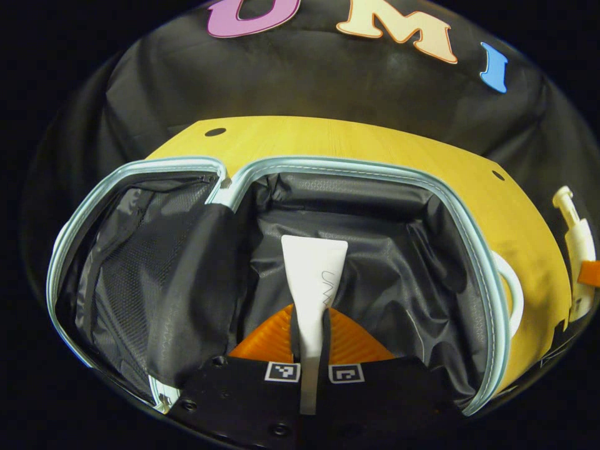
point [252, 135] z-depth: 39.9 cm
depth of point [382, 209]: 20.5 cm
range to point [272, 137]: 38.8 cm
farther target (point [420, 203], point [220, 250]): point [420, 203]
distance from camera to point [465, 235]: 14.3 cm
